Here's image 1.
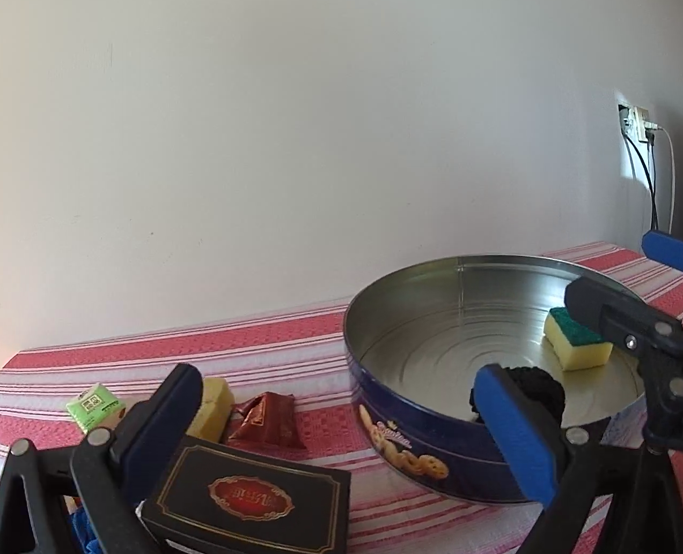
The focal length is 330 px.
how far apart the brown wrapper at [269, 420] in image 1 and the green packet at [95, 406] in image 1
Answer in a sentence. The 3D distance between the brown wrapper at [269, 420] in image 1 and the green packet at [95, 406] in image 1 comes to 0.140 meters.
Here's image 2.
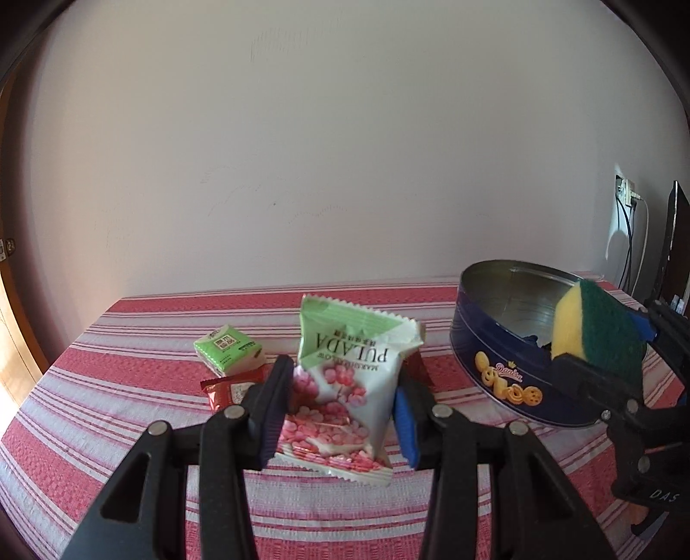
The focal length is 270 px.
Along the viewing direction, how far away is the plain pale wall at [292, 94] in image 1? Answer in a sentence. The plain pale wall at [292, 94] in image 1 is at a depth of 0.315 meters.
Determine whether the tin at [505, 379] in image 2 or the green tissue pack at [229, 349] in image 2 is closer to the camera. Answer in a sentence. Of the tin at [505, 379] in image 2 and the green tissue pack at [229, 349] in image 2, the shallower in depth is the tin.
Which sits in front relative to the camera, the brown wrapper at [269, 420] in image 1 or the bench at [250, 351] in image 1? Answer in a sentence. Of the bench at [250, 351] in image 1 and the brown wrapper at [269, 420] in image 1, the one nearer the lens is the brown wrapper.
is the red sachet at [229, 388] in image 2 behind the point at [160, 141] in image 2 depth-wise No
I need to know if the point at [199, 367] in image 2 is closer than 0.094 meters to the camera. No
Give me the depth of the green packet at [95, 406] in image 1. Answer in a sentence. The distance from the camera to the green packet at [95, 406] in image 1 is 0.180 meters.
